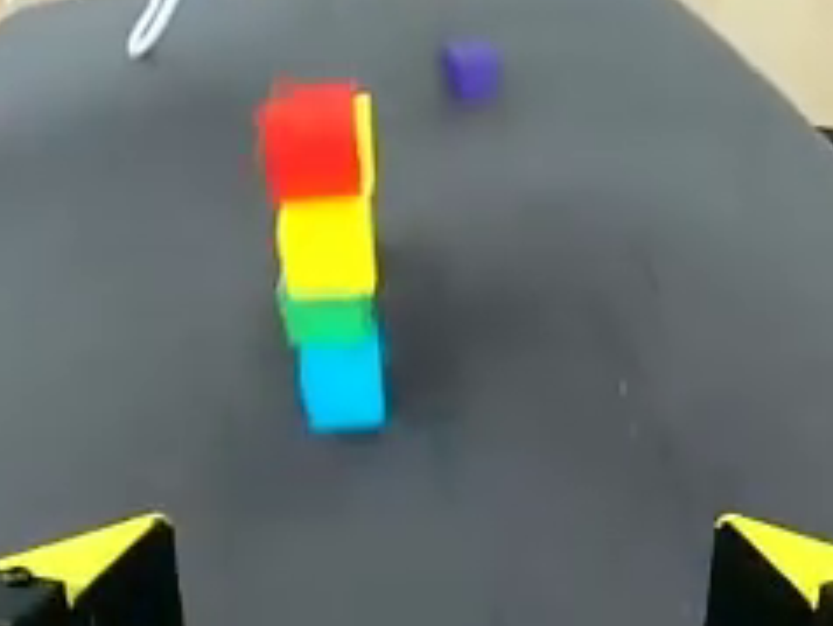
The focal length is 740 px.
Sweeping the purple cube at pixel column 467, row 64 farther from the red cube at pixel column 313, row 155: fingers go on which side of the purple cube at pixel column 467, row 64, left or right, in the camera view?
left
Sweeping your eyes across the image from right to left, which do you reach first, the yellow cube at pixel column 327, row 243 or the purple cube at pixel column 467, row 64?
the purple cube
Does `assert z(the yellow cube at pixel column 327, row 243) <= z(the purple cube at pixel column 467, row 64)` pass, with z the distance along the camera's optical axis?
yes
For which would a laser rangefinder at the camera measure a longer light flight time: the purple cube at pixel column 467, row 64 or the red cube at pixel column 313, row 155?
the purple cube
